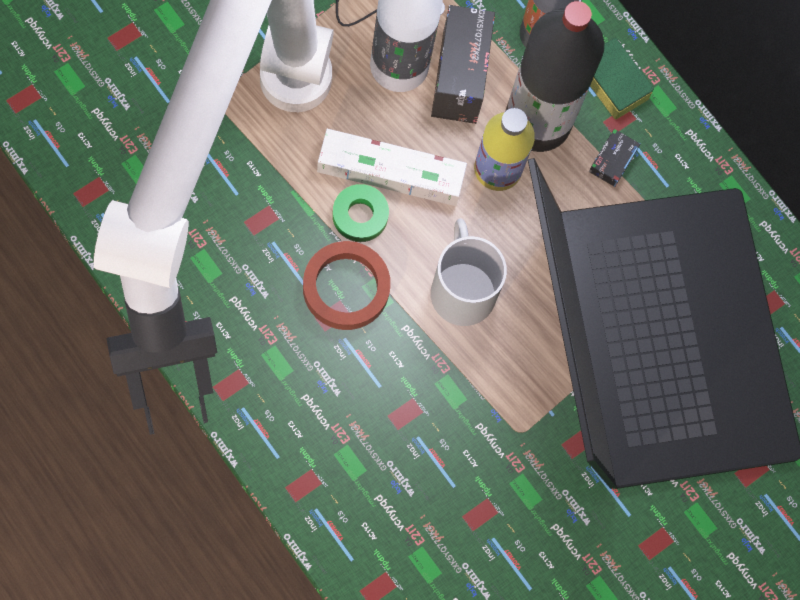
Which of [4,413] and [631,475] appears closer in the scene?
[631,475]

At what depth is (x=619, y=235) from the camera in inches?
90.30

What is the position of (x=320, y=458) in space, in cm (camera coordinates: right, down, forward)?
(-9.5, 19.0, 220.0)

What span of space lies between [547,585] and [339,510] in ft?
0.861

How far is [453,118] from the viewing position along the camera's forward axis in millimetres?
2329

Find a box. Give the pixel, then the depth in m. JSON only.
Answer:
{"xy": [614, 157], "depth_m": 2.313}

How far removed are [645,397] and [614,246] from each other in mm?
196

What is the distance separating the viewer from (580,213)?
7.541 feet

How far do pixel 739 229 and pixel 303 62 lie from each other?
23.13 inches

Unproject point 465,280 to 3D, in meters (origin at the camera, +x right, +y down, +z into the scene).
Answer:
(0.081, -0.024, 2.271)

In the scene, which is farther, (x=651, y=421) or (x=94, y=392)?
(x=94, y=392)

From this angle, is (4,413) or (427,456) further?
(4,413)

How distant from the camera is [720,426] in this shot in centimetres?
223.1

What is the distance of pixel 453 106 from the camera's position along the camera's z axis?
2.293 m

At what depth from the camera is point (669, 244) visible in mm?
2295

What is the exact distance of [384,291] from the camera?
2.238 metres

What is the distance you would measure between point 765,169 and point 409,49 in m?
0.824

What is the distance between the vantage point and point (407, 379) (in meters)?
2.236
